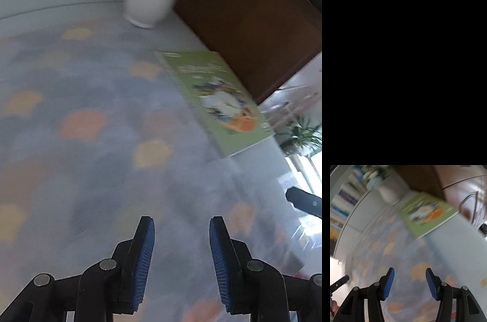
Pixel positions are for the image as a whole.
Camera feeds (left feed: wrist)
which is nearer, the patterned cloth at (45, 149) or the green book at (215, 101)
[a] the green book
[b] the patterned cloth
[b] the patterned cloth
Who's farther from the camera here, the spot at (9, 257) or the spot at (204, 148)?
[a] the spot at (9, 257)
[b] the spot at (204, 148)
[b] the spot at (204, 148)
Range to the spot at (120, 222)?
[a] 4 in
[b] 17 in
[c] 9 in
[c] 9 in
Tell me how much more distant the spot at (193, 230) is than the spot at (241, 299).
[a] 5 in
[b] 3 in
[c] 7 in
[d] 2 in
[c] 7 in
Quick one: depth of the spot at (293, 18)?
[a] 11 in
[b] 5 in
[a] 11 in
